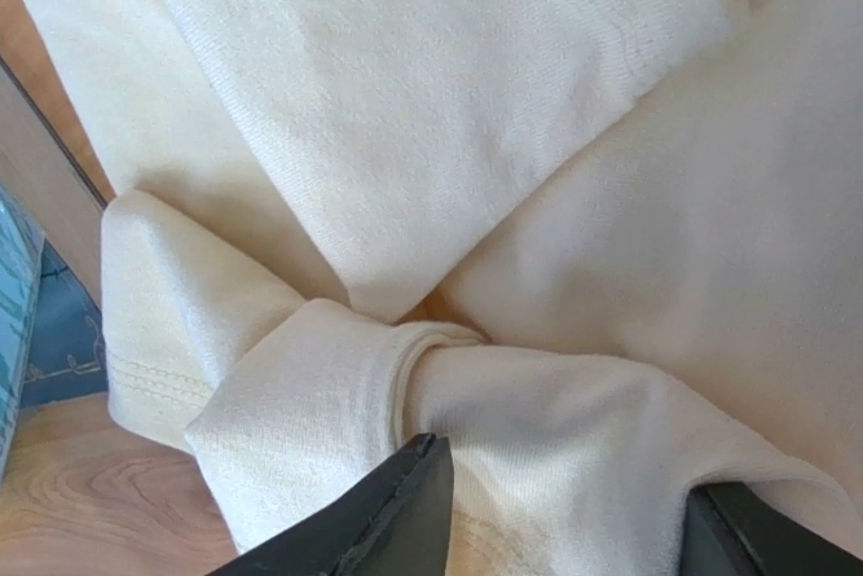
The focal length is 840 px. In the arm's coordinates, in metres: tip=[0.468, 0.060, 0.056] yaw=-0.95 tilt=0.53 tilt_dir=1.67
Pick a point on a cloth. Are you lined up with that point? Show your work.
Cloth: at (580, 162)
Where the gripper would land: (551, 454)
Gap right in the picture ≈ -0.007 m, ignoring height (the point only appears right of the landing spot because of the viewpoint)
Gap up in the picture ≈ 0.043 m
Picture right, in the arm's axes = (cos(yaw), sin(yaw)) = (cos(-0.95), sin(-0.95)) = (0.582, -0.813)
Picture up, in the arm's axes = (-sin(yaw), cos(yaw)) = (0.813, 0.582)
Move = gap right × picture right + gap up × picture up = -0.007 × (0.582, -0.813) + 0.043 × (0.813, 0.582) = (0.031, 0.031) m
New position = tip + move = (0.468, 0.060) + (0.031, 0.031) = (0.499, 0.091) m
Distance to move = √(0.031² + 0.031²) = 0.044 m
Lined up (within 0.02 m)? 0.044 ≥ 0.02, so no
